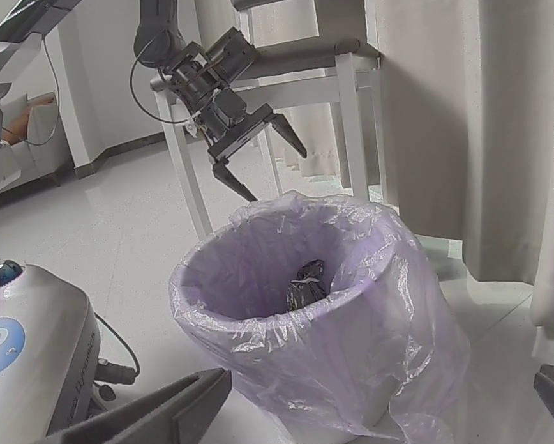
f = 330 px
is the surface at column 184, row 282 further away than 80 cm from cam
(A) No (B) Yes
(A)

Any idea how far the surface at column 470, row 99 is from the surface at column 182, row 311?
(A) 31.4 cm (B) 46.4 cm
(B)

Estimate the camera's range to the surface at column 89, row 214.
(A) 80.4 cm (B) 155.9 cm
(B)

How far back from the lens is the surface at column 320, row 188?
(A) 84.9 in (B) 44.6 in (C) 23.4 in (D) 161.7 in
(B)

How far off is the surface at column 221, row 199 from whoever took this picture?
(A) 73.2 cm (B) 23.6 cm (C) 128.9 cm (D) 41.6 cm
(C)

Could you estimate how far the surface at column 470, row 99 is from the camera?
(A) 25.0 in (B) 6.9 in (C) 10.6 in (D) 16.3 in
(D)

